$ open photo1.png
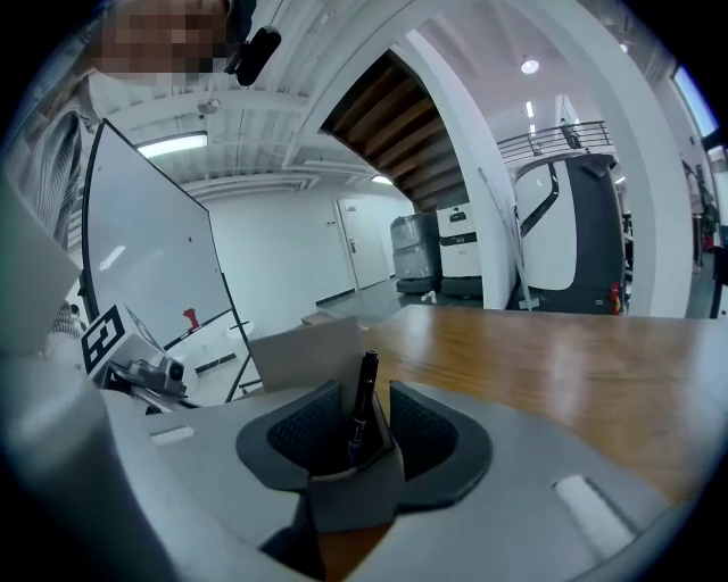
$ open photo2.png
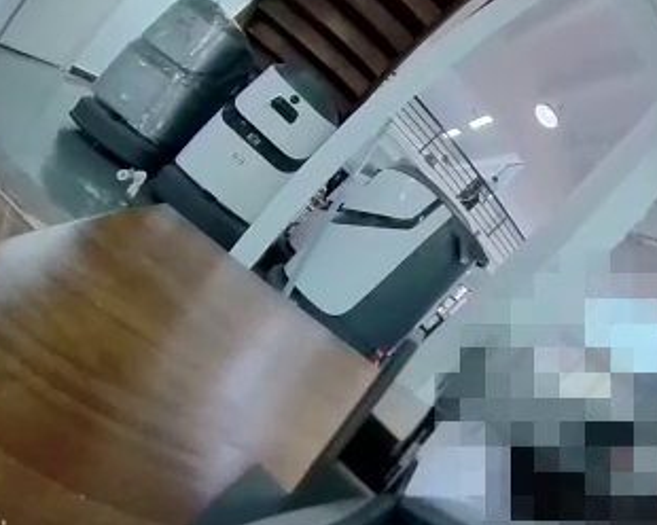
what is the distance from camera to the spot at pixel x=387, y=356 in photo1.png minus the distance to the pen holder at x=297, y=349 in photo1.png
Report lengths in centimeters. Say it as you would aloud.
twenty-two centimetres
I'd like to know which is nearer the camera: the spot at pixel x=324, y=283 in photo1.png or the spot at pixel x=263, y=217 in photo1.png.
the spot at pixel x=263, y=217 in photo1.png
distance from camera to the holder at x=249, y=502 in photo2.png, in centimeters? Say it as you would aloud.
seventeen centimetres
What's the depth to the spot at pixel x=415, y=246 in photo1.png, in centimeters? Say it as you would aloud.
two hundred four centimetres
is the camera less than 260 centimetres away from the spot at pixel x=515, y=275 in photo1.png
yes
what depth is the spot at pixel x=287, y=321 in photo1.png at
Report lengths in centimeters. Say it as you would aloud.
two hundred seventy-four centimetres
